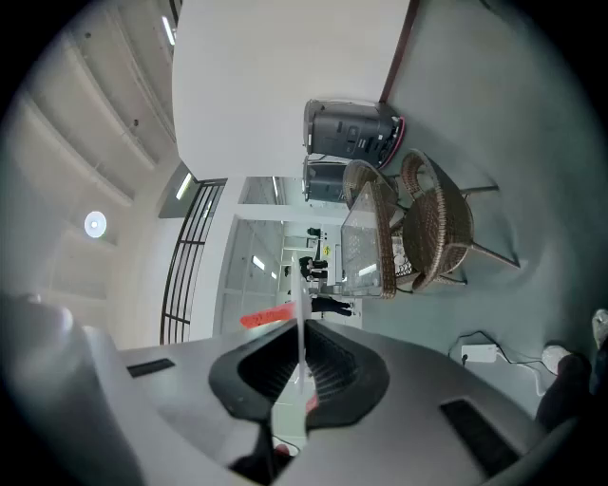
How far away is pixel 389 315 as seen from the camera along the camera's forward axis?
1309mm

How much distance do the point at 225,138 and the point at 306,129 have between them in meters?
1.583

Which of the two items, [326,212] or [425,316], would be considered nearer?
[425,316]

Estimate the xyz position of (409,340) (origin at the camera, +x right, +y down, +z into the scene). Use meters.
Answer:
(0.866, 0.764, 0.907)

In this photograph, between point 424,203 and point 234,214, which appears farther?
point 234,214

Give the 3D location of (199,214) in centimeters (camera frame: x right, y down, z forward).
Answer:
(-220.3, -68.7, 261.4)

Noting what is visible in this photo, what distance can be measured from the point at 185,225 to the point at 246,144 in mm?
2052

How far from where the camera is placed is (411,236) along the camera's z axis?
664mm

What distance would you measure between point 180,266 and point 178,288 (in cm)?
41.4

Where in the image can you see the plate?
(301, 305)

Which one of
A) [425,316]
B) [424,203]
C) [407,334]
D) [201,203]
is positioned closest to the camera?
[424,203]

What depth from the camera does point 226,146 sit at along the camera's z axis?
204.2 cm

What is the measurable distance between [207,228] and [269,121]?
220.0 cm

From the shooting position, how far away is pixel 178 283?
6.953 ft

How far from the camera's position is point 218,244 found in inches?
87.98

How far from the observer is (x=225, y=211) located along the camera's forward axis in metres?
2.462

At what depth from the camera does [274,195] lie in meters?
5.489

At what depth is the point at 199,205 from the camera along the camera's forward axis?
106.15 inches

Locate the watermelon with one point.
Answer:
(267,316)
